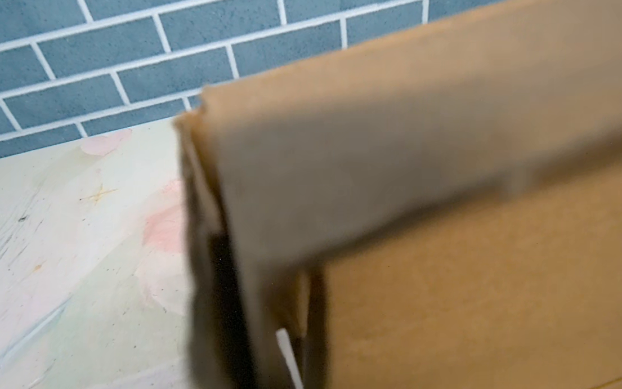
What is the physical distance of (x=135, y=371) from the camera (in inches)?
7.19

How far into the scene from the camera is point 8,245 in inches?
11.03

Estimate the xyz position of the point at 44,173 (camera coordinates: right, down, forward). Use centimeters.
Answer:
(-25.8, -1.8, 35.8)

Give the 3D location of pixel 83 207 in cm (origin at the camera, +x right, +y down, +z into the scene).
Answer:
(-18.6, 1.1, 30.4)

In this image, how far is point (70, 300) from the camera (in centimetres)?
22.7

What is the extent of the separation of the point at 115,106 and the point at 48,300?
0.262 m

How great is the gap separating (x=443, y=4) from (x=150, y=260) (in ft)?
1.293

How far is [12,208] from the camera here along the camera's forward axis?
1.051 ft

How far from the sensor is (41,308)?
22.6 centimetres

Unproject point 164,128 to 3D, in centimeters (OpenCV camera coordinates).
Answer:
(-15.2, -6.2, 38.8)

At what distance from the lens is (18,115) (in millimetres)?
417

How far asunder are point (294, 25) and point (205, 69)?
0.354ft

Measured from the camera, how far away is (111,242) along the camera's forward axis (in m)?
0.263

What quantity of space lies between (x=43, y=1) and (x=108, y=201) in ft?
0.691

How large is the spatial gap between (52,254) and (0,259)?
4.2cm

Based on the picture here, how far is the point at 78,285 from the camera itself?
0.774 ft

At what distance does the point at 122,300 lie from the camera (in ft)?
0.722

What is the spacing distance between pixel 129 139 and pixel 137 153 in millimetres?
35
